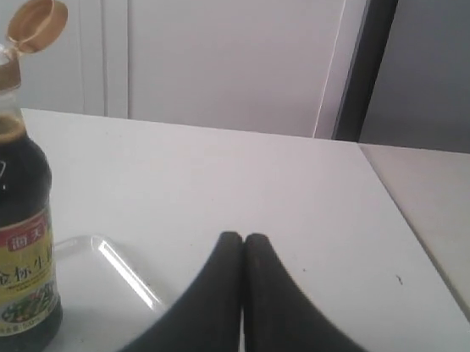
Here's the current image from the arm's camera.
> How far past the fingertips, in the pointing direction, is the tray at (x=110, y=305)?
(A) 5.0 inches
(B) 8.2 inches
(B)
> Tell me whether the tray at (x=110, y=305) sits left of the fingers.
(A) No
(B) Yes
(B)
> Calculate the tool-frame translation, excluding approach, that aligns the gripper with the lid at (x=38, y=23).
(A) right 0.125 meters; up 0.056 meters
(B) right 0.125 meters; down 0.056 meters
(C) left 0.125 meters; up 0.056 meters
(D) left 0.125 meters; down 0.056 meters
(C)
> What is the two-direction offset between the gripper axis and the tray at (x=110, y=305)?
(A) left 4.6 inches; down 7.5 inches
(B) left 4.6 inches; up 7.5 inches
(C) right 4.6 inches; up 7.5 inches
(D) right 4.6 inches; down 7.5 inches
(A)
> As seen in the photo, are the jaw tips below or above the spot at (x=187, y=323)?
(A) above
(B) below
(A)
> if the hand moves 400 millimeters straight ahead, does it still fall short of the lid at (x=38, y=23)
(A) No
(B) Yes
(A)
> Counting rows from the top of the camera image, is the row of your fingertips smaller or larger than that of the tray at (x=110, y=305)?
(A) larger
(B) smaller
(B)
